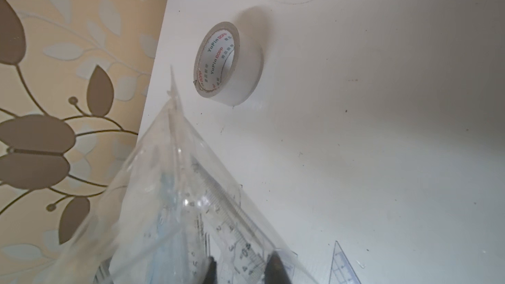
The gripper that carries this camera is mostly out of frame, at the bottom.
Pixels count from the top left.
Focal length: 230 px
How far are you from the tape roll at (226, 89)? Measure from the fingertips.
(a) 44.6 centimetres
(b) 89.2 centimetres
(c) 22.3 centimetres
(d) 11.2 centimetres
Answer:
c
